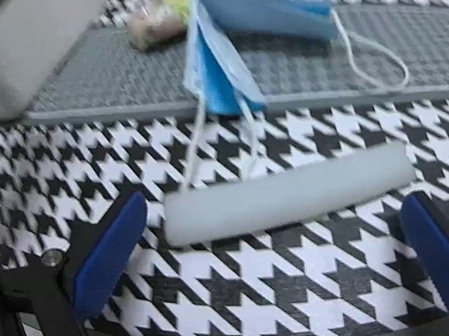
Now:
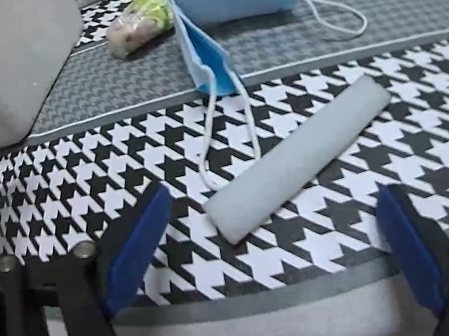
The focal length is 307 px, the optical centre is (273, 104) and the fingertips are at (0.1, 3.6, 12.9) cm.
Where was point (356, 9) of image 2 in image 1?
[399, 52]
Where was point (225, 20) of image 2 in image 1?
[257, 32]
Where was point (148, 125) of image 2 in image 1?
[153, 132]
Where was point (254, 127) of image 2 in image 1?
[269, 160]
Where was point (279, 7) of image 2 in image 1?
[317, 34]
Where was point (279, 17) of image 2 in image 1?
[317, 43]
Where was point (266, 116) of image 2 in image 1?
[286, 151]
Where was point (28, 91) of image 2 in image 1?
[33, 65]
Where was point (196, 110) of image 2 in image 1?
[209, 126]
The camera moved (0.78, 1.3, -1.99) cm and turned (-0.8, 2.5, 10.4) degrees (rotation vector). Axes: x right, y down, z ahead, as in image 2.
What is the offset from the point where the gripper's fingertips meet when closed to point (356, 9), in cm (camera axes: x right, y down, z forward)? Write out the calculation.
Match in image 1: (399, 52)
Lens distortion: too large to triangulate
Depth ~ 22.9 cm
Right of the camera ~ 6.6 cm
Down from the camera ~ -7.5 cm
From the fingertips = (right, down, depth) - fingertips = (6.6, -7.5, 22.9) - (0.1, 3.6, 12.9) = (6.5, -11.1, 10.0) cm
Between the fingers? no
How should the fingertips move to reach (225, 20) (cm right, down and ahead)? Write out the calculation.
Match in image 1: (257, 32)
Lens distortion: too large to triangulate
Depth ~ 22.9 cm
Right of the camera ~ -3.7 cm
Down from the camera ~ -6.4 cm
From the fingertips = (right, down, depth) - fingertips = (-3.7, -6.4, 22.9) - (0.1, 3.6, 12.9) = (-3.8, -10.0, 10.0) cm
Between the fingers? no
